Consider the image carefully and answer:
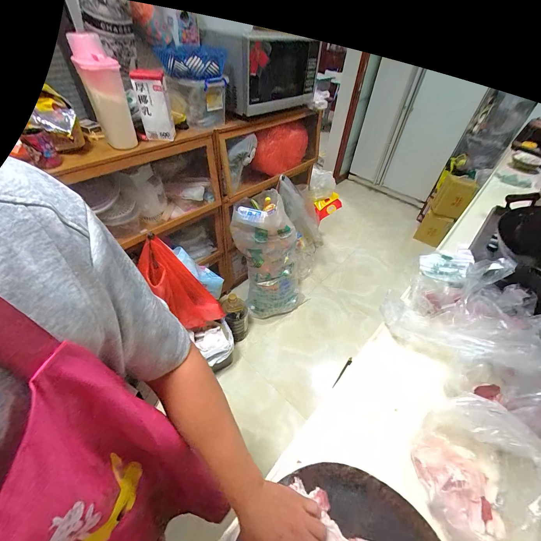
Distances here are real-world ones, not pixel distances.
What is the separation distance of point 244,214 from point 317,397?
3.416ft

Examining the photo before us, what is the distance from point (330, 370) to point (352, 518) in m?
1.09

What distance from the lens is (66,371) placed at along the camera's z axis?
0.20m

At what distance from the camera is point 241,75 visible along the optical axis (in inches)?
43.43

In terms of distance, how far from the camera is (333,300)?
6.323ft

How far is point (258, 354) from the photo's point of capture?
1.56 m

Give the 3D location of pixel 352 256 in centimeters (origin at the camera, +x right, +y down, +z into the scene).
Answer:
(76.8, -12.9, 237.3)

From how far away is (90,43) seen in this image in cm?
67.5

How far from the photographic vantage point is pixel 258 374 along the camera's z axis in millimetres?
1462

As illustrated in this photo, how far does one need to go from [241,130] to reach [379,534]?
4.076 ft

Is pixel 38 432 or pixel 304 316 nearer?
pixel 38 432

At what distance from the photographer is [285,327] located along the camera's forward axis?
1.74 metres

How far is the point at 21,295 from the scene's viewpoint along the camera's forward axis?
0.18 m

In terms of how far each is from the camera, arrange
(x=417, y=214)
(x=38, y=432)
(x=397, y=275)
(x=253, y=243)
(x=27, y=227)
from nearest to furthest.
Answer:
(x=38, y=432) → (x=27, y=227) → (x=253, y=243) → (x=397, y=275) → (x=417, y=214)

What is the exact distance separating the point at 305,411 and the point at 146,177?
1326mm

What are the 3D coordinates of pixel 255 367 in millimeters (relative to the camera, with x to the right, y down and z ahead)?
(-90, 571, 1496)

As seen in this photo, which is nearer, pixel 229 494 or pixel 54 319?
pixel 54 319

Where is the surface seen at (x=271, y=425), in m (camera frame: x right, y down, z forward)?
(0.005, 0.779, 1.284)

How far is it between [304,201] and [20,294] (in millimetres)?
1656

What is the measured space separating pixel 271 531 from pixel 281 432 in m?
1.01

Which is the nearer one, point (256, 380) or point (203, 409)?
point (203, 409)

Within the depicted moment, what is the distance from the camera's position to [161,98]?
846 mm

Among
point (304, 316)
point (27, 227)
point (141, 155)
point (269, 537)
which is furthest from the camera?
point (304, 316)
